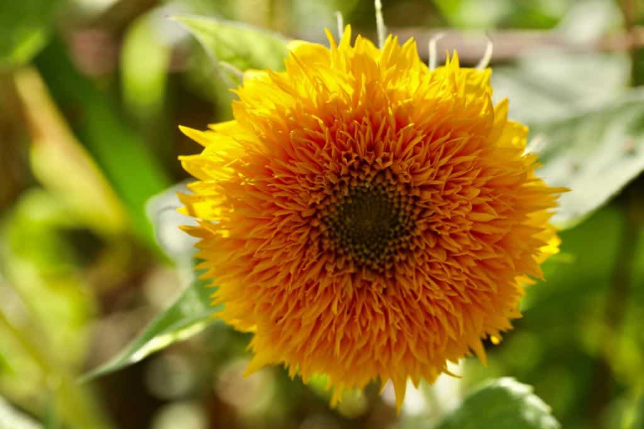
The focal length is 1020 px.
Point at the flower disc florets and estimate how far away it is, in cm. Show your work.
Pixel: (368, 213)
Edge pixels: (183, 161), (554, 251)
Size in pixels = √((554 − 183)² + (251 − 161)²) = 382 px
True size ≈ 11.7 cm
Depth = focal length × true size ÷ size in pixels = 1020 × 11.7 ÷ 382 = 31.2 cm
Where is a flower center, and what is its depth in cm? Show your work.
Pixel: (369, 221)
Edge pixels: (322, 238), (412, 206)
Size in pixels = √((412 − 322)² + (238 − 206)²) = 96 px
True size ≈ 3.1 cm
Depth = focal length × true size ÷ size in pixels = 1020 × 3.1 ÷ 96 = 32.9 cm
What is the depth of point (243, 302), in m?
0.315
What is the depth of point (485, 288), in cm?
30.8
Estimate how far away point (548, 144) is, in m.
0.380
